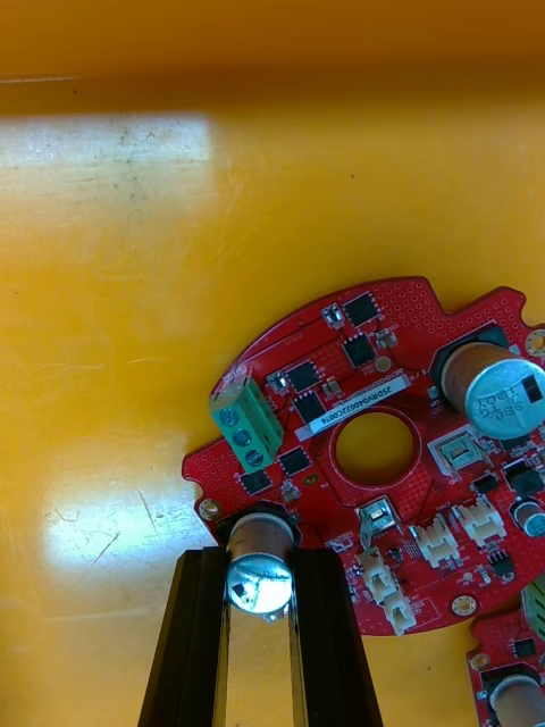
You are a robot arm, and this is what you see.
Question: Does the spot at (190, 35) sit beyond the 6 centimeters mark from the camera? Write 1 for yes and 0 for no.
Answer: 1

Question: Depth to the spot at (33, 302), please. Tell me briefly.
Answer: Looks like 9.6 centimeters.

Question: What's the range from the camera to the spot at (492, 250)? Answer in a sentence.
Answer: The camera is 9.7 centimeters from the spot at (492, 250).

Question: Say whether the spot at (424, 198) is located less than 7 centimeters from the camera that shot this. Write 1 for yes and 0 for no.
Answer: 0

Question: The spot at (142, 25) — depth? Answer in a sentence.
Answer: I'd say 8.0 centimeters.

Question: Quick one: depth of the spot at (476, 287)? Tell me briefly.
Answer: About 10.0 centimeters from the camera.

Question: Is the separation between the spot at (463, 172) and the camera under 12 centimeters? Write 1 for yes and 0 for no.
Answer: 1

